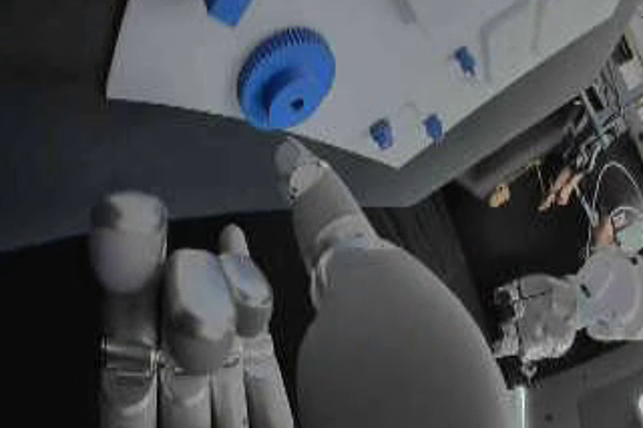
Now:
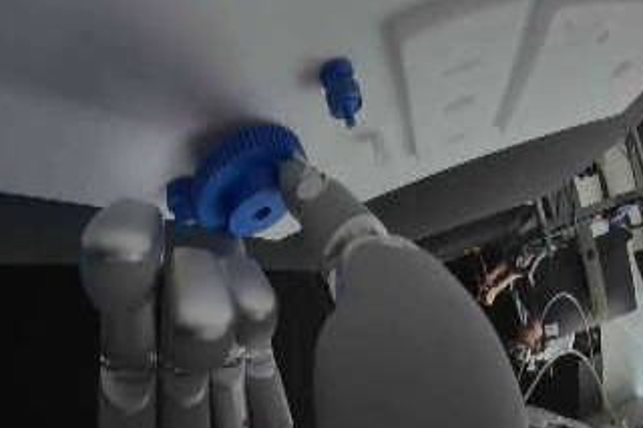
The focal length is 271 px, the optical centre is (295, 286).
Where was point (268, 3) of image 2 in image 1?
[446, 32]
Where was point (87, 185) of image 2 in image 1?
[335, 127]
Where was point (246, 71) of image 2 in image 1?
[430, 58]
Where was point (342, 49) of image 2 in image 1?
[464, 43]
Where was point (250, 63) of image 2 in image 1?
[433, 55]
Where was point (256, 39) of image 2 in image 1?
[438, 45]
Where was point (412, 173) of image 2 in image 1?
[487, 95]
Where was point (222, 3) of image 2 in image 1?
[433, 34]
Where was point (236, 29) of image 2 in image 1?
[433, 43]
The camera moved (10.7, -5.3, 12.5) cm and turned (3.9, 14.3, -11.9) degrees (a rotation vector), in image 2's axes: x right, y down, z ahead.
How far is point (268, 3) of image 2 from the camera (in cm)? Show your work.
Same point in image 1: (446, 32)
Lens distortion: too large to triangulate
Depth ≈ 6.2 cm
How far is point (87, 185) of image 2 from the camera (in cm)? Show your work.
Same point in image 1: (335, 127)
Lens distortion: too large to triangulate
Depth ≈ 11.2 cm
